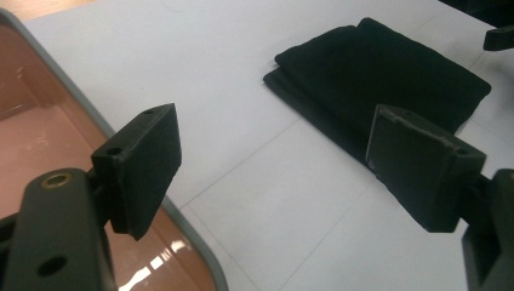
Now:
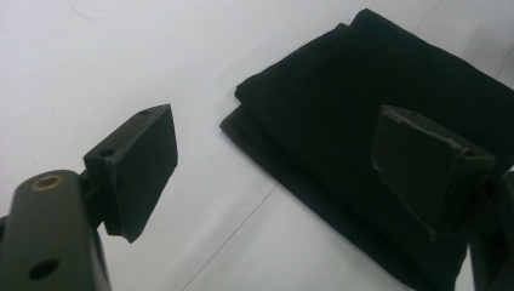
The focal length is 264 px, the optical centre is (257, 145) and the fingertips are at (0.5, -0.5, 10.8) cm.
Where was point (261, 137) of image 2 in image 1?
[292, 86]
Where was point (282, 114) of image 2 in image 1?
[308, 73]
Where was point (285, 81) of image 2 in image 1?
[310, 54]
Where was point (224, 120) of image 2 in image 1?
[266, 76]
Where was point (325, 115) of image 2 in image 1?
[338, 77]
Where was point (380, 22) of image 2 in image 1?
[378, 26]
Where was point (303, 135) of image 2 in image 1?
[322, 86]
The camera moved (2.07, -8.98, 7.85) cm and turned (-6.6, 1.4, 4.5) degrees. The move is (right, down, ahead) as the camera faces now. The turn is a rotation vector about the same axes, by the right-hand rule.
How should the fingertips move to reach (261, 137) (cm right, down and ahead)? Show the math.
In image 1: (292, 86)
Lens distortion: small
With the camera's turn undone = (292, 86) rotated by (6.6, -1.4, -4.5) degrees = (280, 51)
Disparity in y = 51 - 137 = -86 px
Pixels from centre = 51 - 145 = -94 px
Depth = (focal length * move down - pixels from centre * move ahead) / disparity = (264 * (-8.98) - (-94) * 7.85) / (-86) = (-2370.72 - (-737.9)) / (-86) = -1632.82 / (-86) = 19.0 cm
Right of the camera = (x - centre x) * depth / focal length = (261 - 257) * 19.0 / 264 = 0.3 cm
Down from the camera = (y - centre y) * depth / focal length = (137 - 145) * 19.0 / 264 = -0.6 cm
From the fingertips = (right, down, depth) - fingertips = (0.3, -0.6, 19.0) - (0.5, -0.5, 10.8) = (-0.2, -0.1, 8.2) cm
Between the fingers? no
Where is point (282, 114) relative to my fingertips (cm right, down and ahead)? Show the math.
In image 1: (308, 73)
Lens distortion: small
With the camera's turn undone = (308, 73) rotated by (6.6, -1.4, -4.5) degrees = (296, 36)
Disparity in y = 36 - 114 = -78 px
Pixels from centre = 36 - 145 = -109 px
Depth = (focal length * move down - pixels from centre * move ahead) / disparity = (264 * (-8.98) - (-109) * 7.85) / (-78) = (-2370.72 - (-855.65)) / (-78) = -1515.07 / (-78) = 19.4 cm
Right of the camera = (x - centre x) * depth / focal length = (282 - 257) * 19.4 / 264 = 1.8 cm
Down from the camera = (y - centre y) * depth / focal length = (114 - 145) * 19.4 / 264 = -2.3 cm
From the fingertips = (right, down, depth) - fingertips = (1.8, -2.3, 19.4) - (0.5, -0.5, 10.8) = (1.3, -1.8, 8.6) cm
Between the fingers? no
